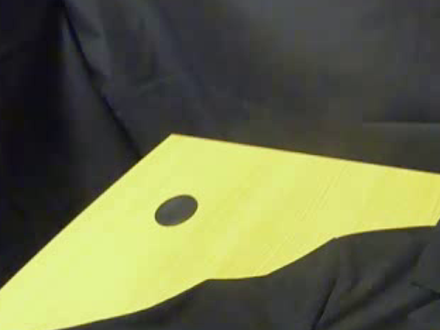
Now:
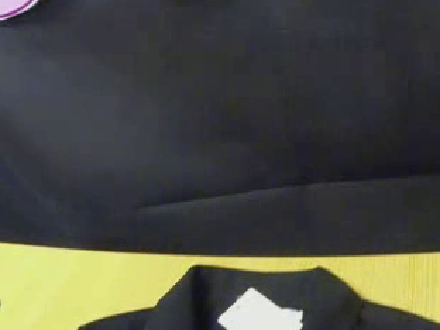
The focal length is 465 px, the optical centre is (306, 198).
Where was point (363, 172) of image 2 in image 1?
out of view
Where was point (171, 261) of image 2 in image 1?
[433, 179]
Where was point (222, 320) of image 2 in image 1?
out of view
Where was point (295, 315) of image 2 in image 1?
out of view
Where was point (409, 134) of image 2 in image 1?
out of view
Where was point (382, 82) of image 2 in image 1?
out of view
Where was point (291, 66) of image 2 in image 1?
out of view
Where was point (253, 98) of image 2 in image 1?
out of view
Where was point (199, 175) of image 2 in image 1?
out of view
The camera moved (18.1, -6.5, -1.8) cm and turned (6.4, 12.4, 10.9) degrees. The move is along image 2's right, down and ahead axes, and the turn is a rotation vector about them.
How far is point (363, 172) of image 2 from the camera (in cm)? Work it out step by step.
In image 1: out of view, so can't triangulate
Depth by eye ~ 58.5 cm
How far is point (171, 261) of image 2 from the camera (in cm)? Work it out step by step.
In image 1: (433, 179)
Lens distortion: too large to triangulate
Depth by eye ~ 50.9 cm
